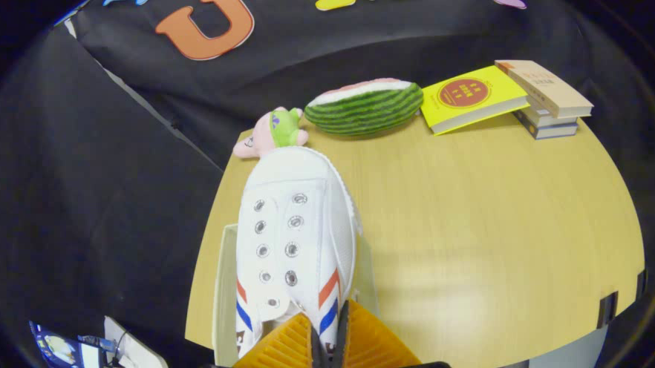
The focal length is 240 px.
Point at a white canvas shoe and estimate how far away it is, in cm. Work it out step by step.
Position in the image: (297, 225)
Opposite edges: (236, 252), (355, 252)
Apparent size = 355 - 236 = 119 px
True size: about 7.4 cm
Distance = focal length * true size / apparent size = 240 * 7.4 / 119 = 14.9 cm
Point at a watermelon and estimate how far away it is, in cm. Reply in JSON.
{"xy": [363, 108], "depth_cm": 48.7}
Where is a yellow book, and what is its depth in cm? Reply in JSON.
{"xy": [479, 95], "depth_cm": 40.9}
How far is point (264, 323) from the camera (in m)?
0.121
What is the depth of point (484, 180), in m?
0.402
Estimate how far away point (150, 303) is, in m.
0.760
